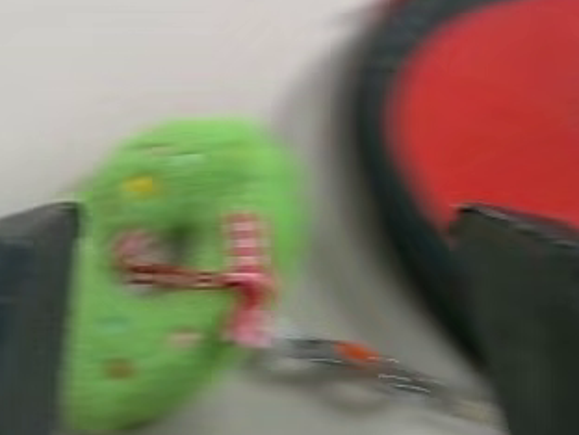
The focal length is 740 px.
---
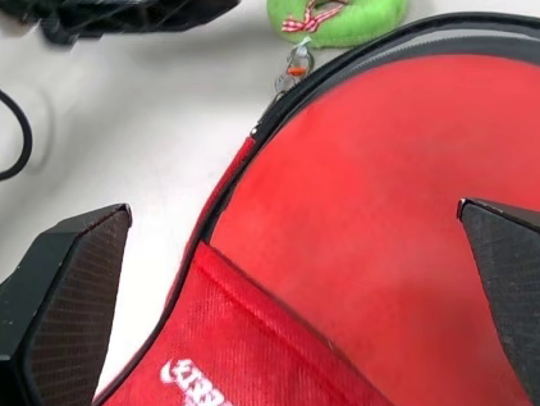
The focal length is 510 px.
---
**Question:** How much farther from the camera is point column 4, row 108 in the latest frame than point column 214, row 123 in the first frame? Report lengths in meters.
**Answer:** 0.159m

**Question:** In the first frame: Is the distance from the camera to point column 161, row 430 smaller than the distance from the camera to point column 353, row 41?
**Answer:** yes

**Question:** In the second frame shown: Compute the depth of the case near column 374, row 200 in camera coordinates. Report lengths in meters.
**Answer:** 0.193m

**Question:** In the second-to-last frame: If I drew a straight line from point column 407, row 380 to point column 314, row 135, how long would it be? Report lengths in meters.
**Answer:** 0.074m

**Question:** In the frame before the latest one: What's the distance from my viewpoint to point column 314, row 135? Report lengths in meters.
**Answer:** 0.205m

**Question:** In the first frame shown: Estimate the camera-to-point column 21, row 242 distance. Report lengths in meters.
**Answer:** 0.080m

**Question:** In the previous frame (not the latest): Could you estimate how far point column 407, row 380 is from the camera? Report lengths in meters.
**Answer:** 0.162m

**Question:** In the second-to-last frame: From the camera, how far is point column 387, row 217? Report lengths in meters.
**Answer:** 0.182m

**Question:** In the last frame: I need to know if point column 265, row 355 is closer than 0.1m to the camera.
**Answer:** no

